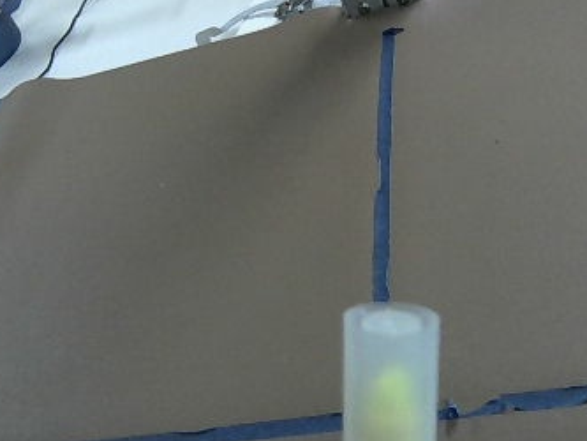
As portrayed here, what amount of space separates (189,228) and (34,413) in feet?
0.498

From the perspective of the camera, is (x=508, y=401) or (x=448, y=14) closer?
(x=508, y=401)

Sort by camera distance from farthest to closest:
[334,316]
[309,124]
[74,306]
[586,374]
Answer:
1. [309,124]
2. [74,306]
3. [334,316]
4. [586,374]

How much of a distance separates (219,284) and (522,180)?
0.194 m

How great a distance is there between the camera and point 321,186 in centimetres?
53.9

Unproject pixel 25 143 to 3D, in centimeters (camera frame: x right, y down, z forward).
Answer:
(-23.7, -6.8, 72.6)

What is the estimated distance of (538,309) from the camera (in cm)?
41.0

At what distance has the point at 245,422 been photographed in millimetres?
427

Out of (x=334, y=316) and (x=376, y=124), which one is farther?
(x=376, y=124)

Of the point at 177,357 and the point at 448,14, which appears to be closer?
the point at 177,357

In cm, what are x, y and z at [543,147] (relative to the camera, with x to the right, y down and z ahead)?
(15.2, -4.4, 49.0)

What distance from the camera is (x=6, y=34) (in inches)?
44.28

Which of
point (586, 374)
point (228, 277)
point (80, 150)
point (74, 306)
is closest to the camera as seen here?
point (586, 374)

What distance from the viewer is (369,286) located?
1.515 feet

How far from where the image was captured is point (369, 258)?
0.477 meters

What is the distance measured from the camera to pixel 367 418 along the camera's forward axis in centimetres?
12.9

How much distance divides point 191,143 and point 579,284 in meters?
0.326

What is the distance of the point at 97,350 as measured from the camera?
1.657ft

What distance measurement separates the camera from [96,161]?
663 mm

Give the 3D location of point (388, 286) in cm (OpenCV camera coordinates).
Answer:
(5.3, 3.7, 45.7)

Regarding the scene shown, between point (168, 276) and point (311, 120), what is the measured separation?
0.519 ft

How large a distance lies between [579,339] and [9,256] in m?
0.414

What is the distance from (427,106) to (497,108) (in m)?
0.051
